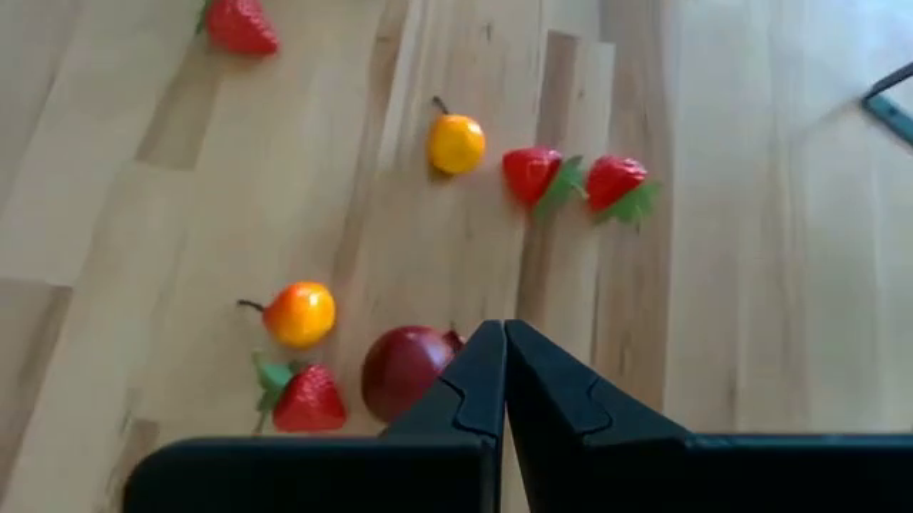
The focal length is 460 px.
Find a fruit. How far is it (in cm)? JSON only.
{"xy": [458, 136], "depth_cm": 24.1}
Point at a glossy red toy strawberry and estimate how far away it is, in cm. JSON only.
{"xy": [303, 399], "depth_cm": 20.6}
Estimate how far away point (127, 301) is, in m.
0.227
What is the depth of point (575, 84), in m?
0.284
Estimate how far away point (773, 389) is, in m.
0.258
